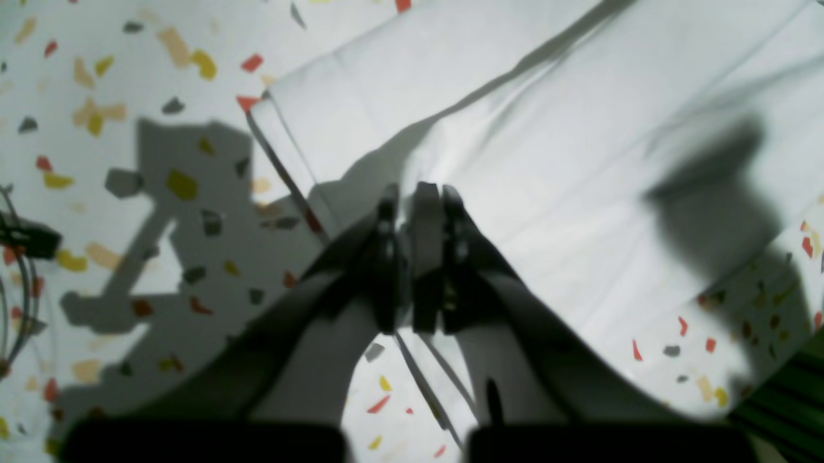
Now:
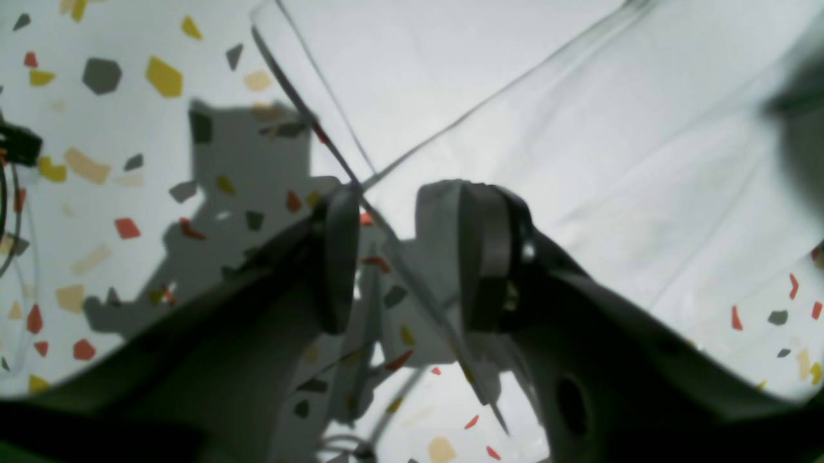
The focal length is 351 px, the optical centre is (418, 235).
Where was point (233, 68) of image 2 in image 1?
[240, 177]
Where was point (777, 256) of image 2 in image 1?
[662, 303]
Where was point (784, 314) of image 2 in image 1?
[676, 348]
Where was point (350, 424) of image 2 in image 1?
out of view
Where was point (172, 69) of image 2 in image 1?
[188, 179]
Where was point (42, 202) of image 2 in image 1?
[60, 289]
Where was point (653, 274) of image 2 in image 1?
[573, 322]
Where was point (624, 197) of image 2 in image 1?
[549, 265]
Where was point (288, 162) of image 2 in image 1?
[285, 248]
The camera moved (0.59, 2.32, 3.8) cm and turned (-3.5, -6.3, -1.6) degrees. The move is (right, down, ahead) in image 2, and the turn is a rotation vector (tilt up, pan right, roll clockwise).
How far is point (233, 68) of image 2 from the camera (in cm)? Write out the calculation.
Same point in image 1: (240, 177)
Lens distortion: small
Corrected for the turn = (240, 177) rotated by (3.5, 6.3, 1.6) degrees = (286, 154)
Parallax in y = 154 − 68 = 86 px
Pixels from centre = 154 − 235 = -81 px
Depth = (focal length × move down − pixels from centre × move ahead) ÷ parallax = (351 × 2.32 − (-81) × 3.8) ÷ 86 = (814.32 − (-307.8)) ÷ 86 = 1122.12 ÷ 86 = 13.0 cm
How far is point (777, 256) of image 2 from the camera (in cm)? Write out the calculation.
Same point in image 1: (662, 303)
Lens distortion: small
Corrected for the turn = (662, 303) rotated by (3.5, 6.3, 1.6) degrees = (719, 294)
Parallax in x = 719 − 777 = -58 px
Pixels from centre = 719 − 418 = 301 px
Depth = (focal length × move right − pixels from centre × move ahead) ÷ parallax = (351 × 0.59 − 301 × 3.8) ÷ (-58) = (207.09 − 1143.8) ÷ (-58) = -936.71 ÷ (-58) = 16.2 cm
